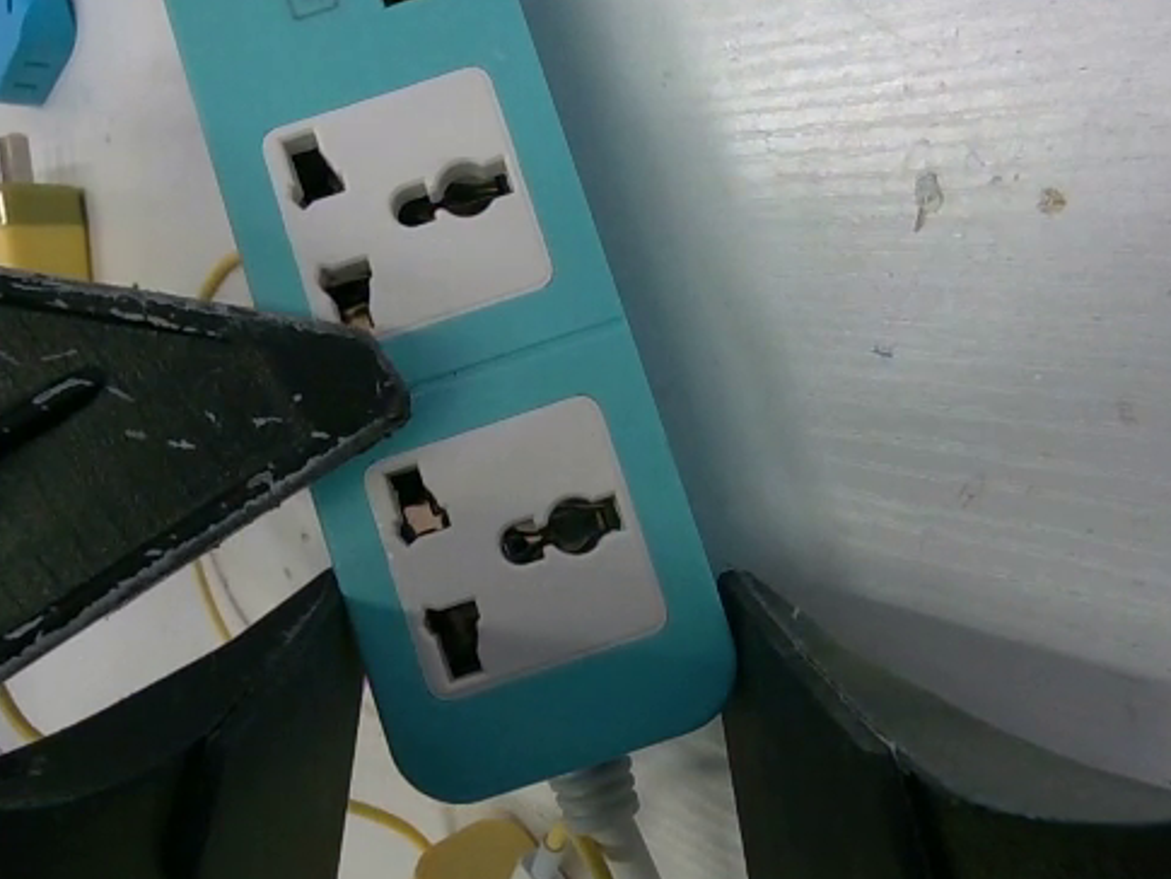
Jaw opening for the socket seen at <402, 187>, in cm? Answer: Approx. 3.3 cm.
